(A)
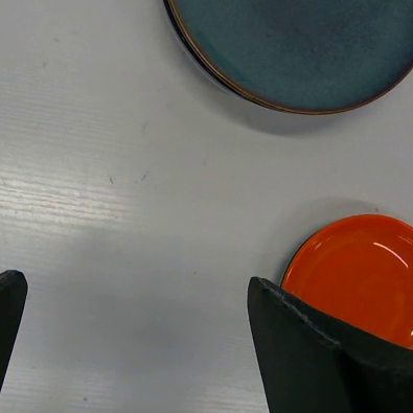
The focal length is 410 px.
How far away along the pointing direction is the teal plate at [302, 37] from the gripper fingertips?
239 mm

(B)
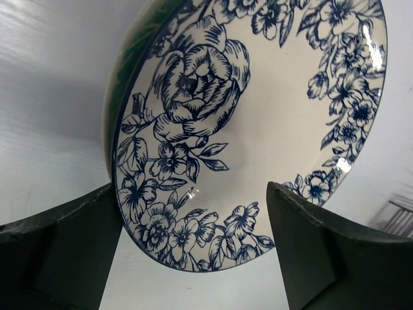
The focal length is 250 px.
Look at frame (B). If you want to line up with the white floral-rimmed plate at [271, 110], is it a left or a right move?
right

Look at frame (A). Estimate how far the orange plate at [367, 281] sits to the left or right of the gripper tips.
190 mm right

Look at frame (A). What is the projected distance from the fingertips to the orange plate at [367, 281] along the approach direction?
112 mm

